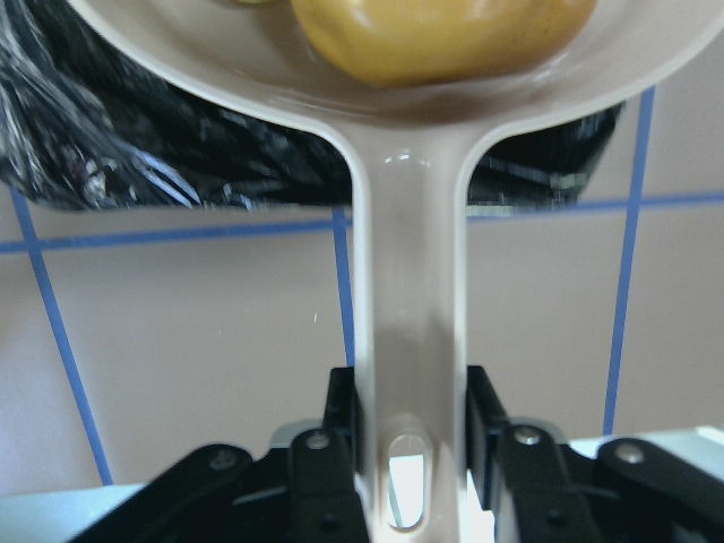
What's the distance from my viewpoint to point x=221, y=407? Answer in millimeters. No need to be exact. around 469 mm
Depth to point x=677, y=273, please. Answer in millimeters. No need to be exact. around 452 mm
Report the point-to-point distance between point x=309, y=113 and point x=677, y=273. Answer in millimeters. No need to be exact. around 410 mm
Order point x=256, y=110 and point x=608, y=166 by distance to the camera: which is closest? point x=256, y=110
